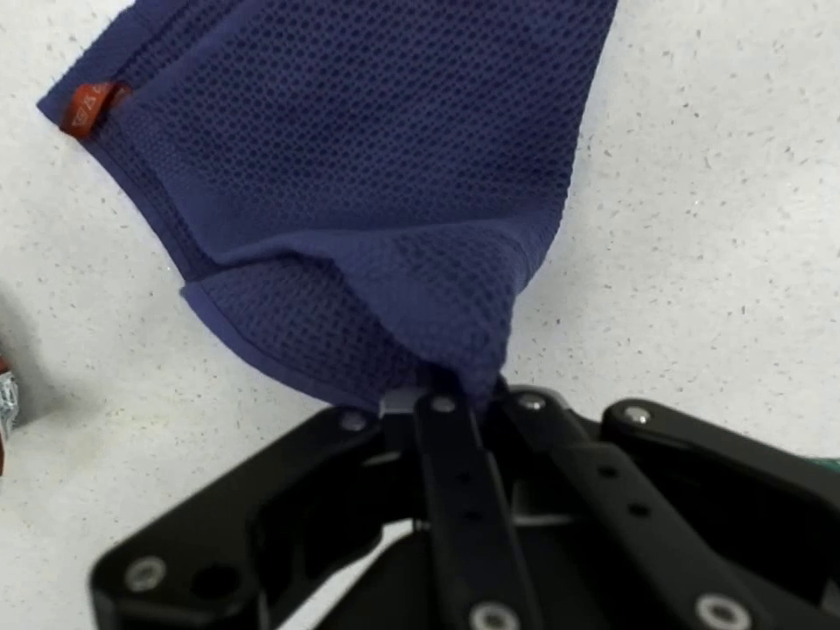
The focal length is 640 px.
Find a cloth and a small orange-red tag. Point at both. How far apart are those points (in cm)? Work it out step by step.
Cloth: at (334, 143), depth ~ 28.2 cm
Small orange-red tag: at (97, 97), depth ~ 28.7 cm
Offset in the image plane ~ 10.9 cm
Depth offset = 28.7 - 28.2 = 0.5 cm
Total distance = sqrt(offset in the image plane**2 + depth offset**2) = sqrt(10.9**2 + 0.5**2) = 10.9 cm
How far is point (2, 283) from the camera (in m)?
0.348
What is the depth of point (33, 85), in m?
0.300
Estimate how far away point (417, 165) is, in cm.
27.9
